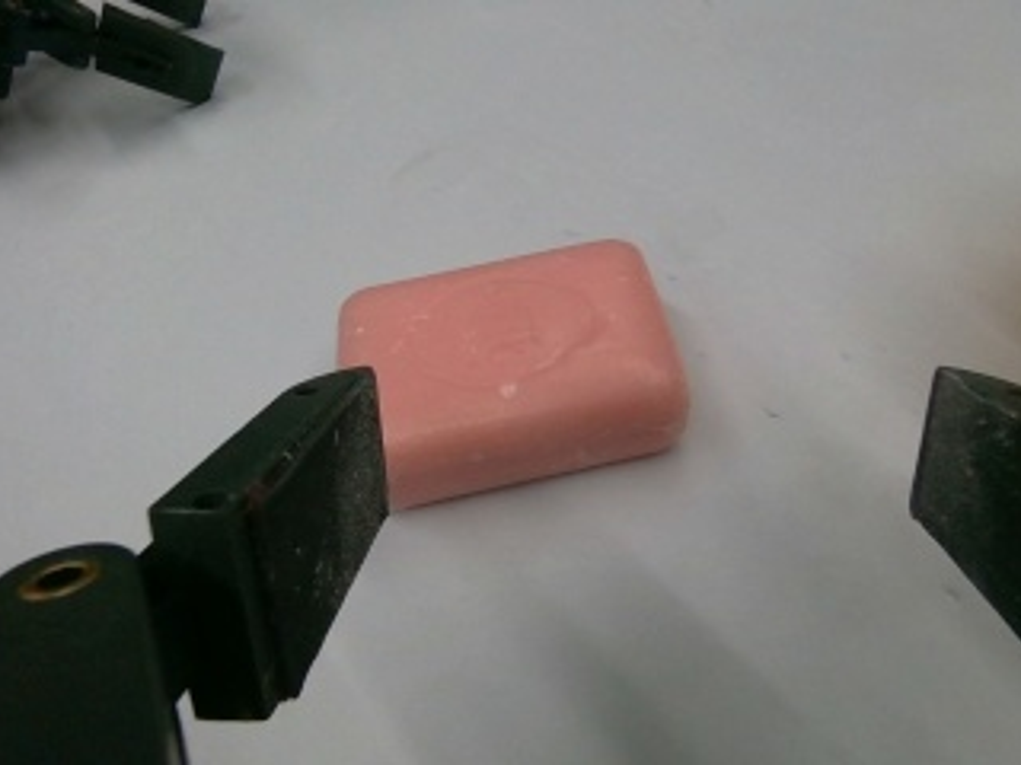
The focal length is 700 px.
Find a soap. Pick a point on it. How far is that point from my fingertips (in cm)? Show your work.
Where the fingertips would meet: pixel (647, 422), depth ~ 11.2 cm
Soap: pixel (521, 352), depth ~ 15.4 cm
Ahead = object depth - fingertip depth = 15.4 - 11.2 = 4.2 cm
Right of the fingertips ~ -2.4 cm
Down from the fingertips ~ -1.3 cm
Straight-line distance = sqrt(ahead**2 + right**2 + down**2) = sqrt(4.2**2 + (-2.4)**2 + (-1.3)**2) = 5.0 cm
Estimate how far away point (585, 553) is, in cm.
15.3
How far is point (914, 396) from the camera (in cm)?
17.0
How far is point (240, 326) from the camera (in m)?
0.203
